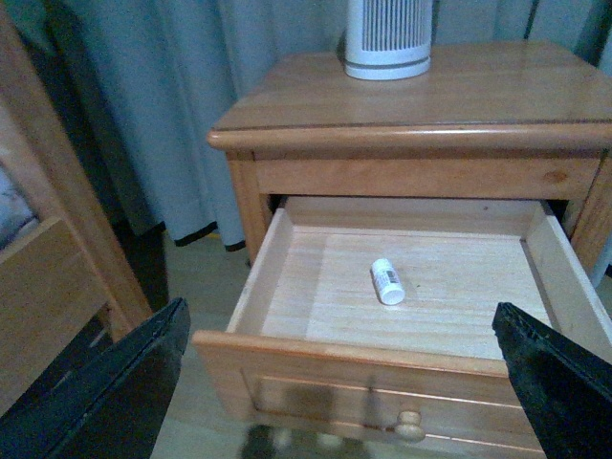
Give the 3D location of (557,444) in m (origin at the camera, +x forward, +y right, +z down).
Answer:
(0.080, 0.053, 0.044)

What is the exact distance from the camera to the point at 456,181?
44.0 cm

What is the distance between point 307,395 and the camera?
1.131ft

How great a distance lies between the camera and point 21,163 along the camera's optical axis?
0.491 m

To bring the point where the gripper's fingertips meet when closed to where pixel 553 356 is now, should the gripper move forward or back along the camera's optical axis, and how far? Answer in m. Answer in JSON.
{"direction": "back", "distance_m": 0.022}

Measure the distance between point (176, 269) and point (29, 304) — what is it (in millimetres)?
542

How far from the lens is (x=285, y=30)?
2.439 ft

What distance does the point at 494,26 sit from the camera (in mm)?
670

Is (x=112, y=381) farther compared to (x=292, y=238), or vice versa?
(x=292, y=238)

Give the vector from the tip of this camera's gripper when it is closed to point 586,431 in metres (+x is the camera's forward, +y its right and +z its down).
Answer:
(-0.029, 0.045, 0.017)

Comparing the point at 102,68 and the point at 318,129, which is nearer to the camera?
the point at 318,129

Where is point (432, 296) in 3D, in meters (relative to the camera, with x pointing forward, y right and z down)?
(0.475, 0.159, 0.077)

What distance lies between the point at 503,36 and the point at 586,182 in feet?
1.325

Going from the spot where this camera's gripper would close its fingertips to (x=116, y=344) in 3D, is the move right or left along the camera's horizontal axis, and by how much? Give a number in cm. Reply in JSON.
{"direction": "left", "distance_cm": 4.9}

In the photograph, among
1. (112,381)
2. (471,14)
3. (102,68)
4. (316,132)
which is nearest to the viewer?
(112,381)

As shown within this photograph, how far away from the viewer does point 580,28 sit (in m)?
0.630

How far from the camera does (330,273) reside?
527 millimetres

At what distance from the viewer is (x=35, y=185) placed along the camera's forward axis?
50.7cm

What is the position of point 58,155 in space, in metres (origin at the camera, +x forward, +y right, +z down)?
(0.509, -0.333, -0.107)

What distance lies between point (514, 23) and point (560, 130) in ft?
1.327

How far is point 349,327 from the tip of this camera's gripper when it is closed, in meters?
0.366

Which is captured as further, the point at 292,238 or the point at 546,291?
the point at 292,238

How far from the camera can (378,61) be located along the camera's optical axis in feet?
1.826

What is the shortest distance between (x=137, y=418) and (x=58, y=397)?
0.67 inches

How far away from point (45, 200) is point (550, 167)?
0.633 m

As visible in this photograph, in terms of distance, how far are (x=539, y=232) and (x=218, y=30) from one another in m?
0.664

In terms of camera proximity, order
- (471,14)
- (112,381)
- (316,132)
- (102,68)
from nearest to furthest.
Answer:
1. (112,381)
2. (316,132)
3. (471,14)
4. (102,68)
